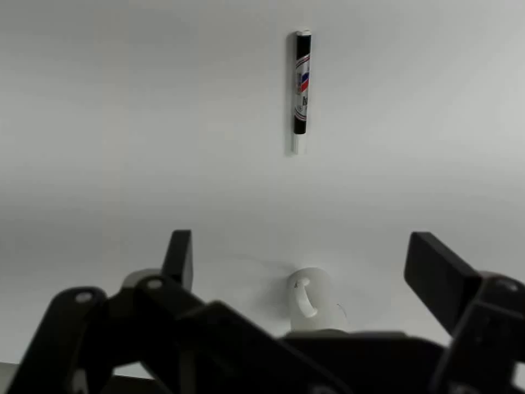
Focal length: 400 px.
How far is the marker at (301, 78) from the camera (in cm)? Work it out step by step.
Actual size ≈ 14.5 cm
Edges: (298, 153), (304, 30)
Apparent size = sqrt((304 - 298)^2 + (153 - 30)^2) = 123 px
Depth = focal length * actual size / apparent size = 400 * 14.5 / 123 = 47.2 cm
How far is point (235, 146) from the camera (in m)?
0.52
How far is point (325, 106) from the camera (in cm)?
49.1
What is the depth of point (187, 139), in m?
0.52
